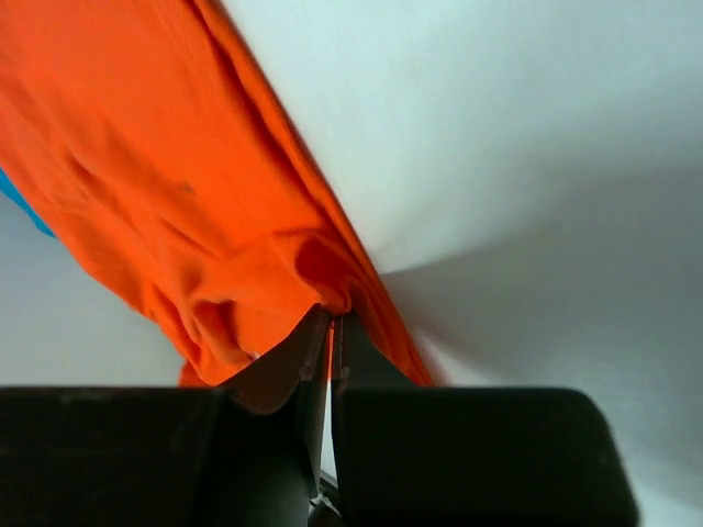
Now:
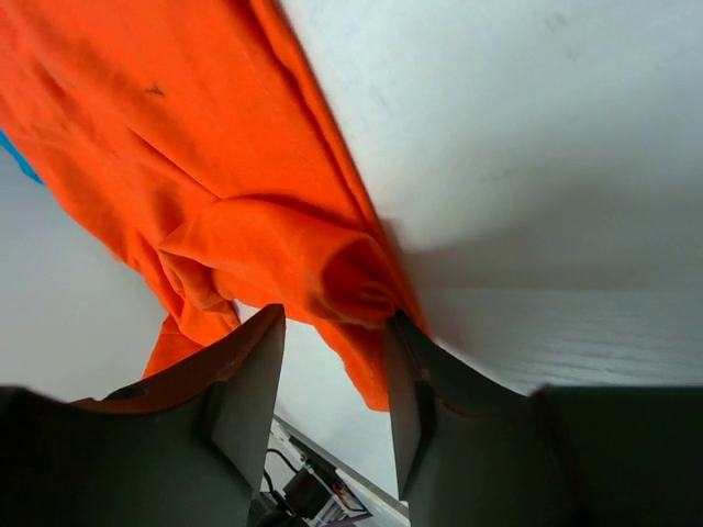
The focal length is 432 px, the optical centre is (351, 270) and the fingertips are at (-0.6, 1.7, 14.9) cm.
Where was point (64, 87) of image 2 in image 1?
[90, 171]
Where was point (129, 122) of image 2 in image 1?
[161, 213]
